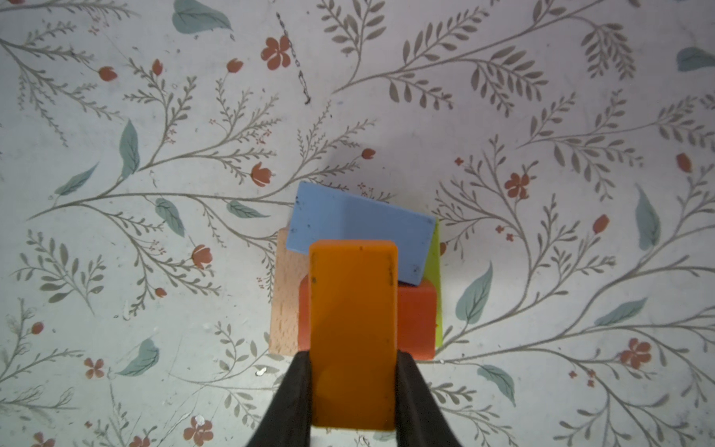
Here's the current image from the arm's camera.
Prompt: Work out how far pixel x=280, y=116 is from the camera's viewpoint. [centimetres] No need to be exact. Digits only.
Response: 14

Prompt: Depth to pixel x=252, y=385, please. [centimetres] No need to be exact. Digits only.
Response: 15

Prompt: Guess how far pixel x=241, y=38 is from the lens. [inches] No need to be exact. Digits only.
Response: 5

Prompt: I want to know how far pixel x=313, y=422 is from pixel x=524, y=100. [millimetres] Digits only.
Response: 165

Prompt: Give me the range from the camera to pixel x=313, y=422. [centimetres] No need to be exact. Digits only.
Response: 9

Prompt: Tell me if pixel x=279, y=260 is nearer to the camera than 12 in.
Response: yes

